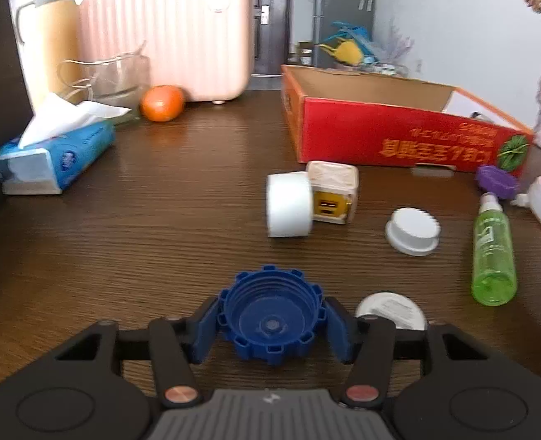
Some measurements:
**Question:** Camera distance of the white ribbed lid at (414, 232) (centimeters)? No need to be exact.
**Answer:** Roughly 20 cm from the viewpoint.

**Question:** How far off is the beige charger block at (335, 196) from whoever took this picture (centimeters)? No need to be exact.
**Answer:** Depth: 22 cm.

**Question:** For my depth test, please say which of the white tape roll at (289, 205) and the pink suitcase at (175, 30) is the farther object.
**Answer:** Probably the pink suitcase.

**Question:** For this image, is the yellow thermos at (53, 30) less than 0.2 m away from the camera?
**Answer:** No.

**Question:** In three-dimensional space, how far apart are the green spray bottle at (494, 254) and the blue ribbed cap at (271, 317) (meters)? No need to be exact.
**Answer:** Somewhere around 0.15 m.

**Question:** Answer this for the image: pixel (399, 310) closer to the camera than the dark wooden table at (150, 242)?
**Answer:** Yes.

